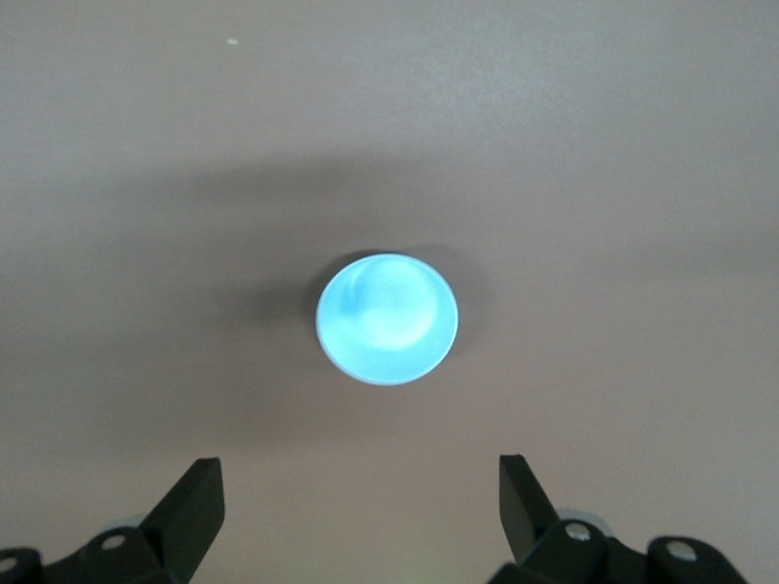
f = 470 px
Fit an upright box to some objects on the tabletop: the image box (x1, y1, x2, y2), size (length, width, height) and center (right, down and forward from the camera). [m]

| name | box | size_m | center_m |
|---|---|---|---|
| light blue bowl | [316, 254, 459, 386] | [0.123, 0.110, 0.034] | [-0.002, 0.024, 0.432] |

